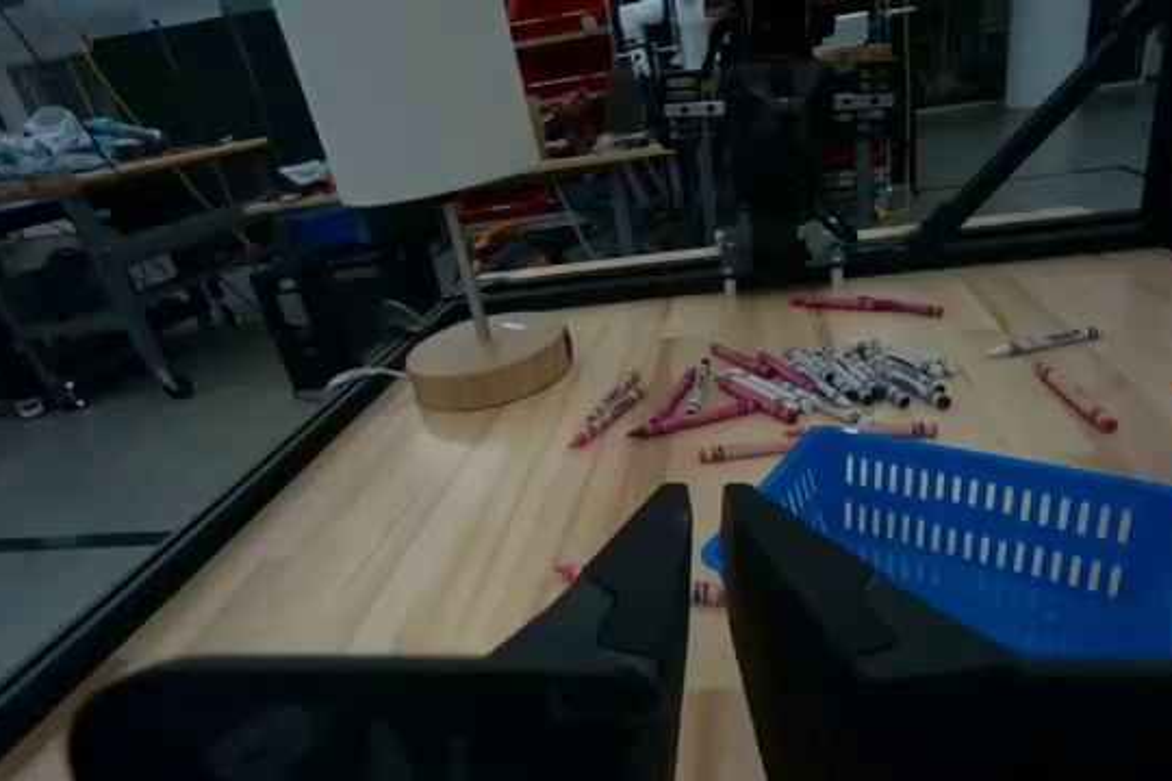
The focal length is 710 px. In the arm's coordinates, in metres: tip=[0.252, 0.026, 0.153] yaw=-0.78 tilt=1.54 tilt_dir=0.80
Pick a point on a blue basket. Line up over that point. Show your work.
Blue basket: at (1042, 549)
Going straight down, the gripper lands: below the image
Gap right in the image ≈ 0.137 m
Gap up in the image ≈ 0.159 m
Image right, in the arm's axes = (cos(yaw), sin(yaw)) = (cos(-0.78), sin(-0.78)) = (0.711, -0.703)
Image up, in the arm's axes = (-sin(yaw), cos(yaw)) = (0.703, 0.711)
Move = gap right * image right + gap up * image up = 0.137 * (0.711, -0.703) + 0.159 * (0.703, 0.711) = (0.209, 0.017) m
Goal = tip + move = (0.252, 0.026) + (0.209, 0.017) = (0.461, 0.043) m
Length of the move = sqrt(0.209^2 + 0.017^2) = 0.210 m
Already lined up (within 0.02 m)? 0.210 >= 0.02, so no
